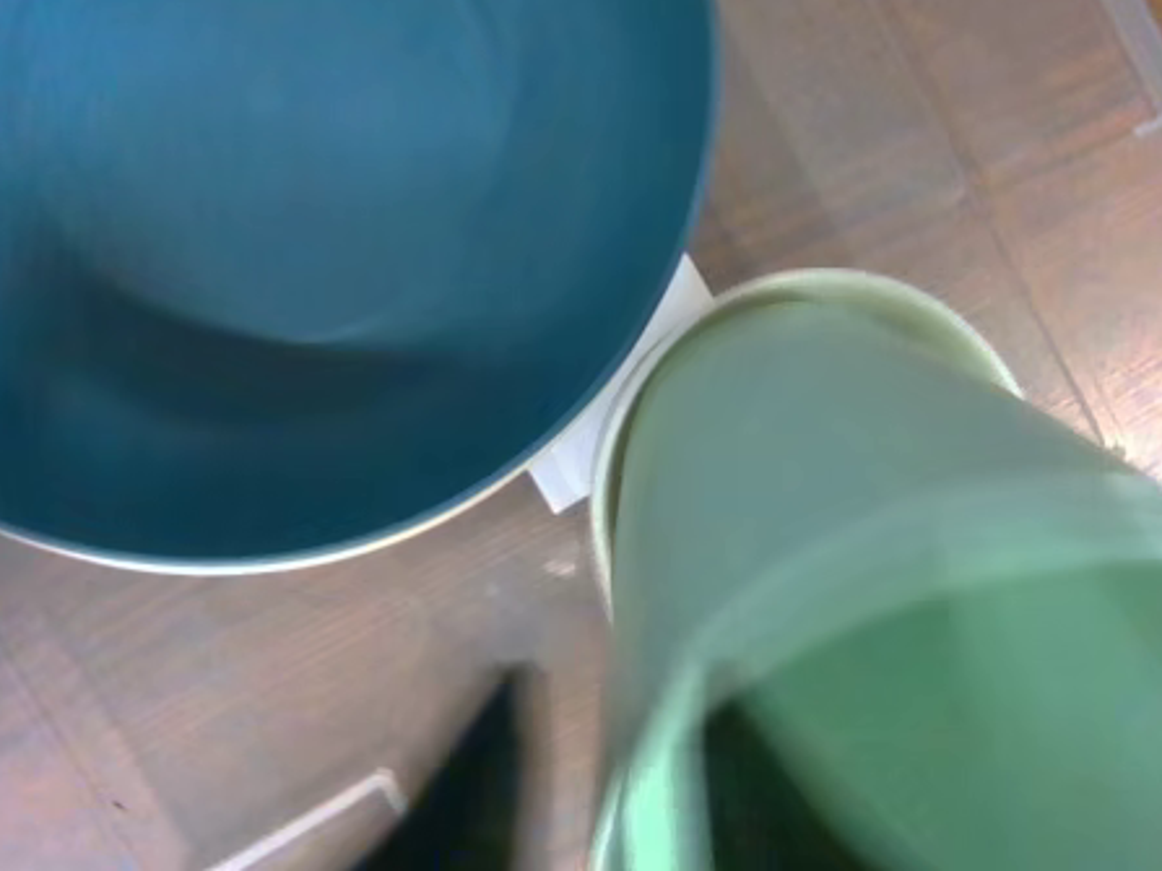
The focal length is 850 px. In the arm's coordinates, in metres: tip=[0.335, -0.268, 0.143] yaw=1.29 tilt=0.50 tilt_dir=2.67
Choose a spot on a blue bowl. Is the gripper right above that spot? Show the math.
Blue bowl: pixel (243, 191)
Going straight down, the gripper lands at: (561, 540)
Offset right in the image ~ -0.082 m
Offset up in the image ~ 0.091 m
Image right, in the arm's axes = (cos(yaw), sin(yaw)) = (cos(1.29), sin(1.29)) = (0.277, 0.961)
Image up, in the arm's axes = (-sin(yaw), cos(yaw)) = (-0.961, 0.277)
Move = offset right * image right + offset up * image up = -0.082 * (0.277, 0.961) + 0.091 * (-0.961, 0.277) = (-0.110, -0.054) m
Goal = tip + move = (0.335, -0.268) + (-0.110, -0.054) = (0.225, -0.322) m
Length of the move = sqrt((-0.110)**2 + (-0.054)**2) = 0.123 m
Lined up (within 0.02 m)? 0.123 >= 0.02, so no
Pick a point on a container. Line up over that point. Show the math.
Container: pixel (965, 152)
Going straight down, the gripper lands at: (561, 540)
Offset right in the image ~ 0.122 m
Offset up in the image ~ 0.118 m
Image right, in the arm's axes = (cos(yaw), sin(yaw)) = (cos(1.29), sin(1.29)) = (0.277, 0.961)
Image up, in the arm's axes = (-sin(yaw), cos(yaw)) = (-0.961, 0.277)
Move = offset right * image right + offset up * image up = 0.122 * (0.277, 0.961) + 0.118 * (-0.961, 0.277) = (-0.080, 0.150) m
Goal = tip + move = (0.335, -0.268) + (-0.080, 0.150) = (0.255, -0.118) m
Length of the move = sqrt((-0.080)**2 + 0.150**2) = 0.170 m
Lined up before moving (within 0.02 m)? 0.170 >= 0.02, so no
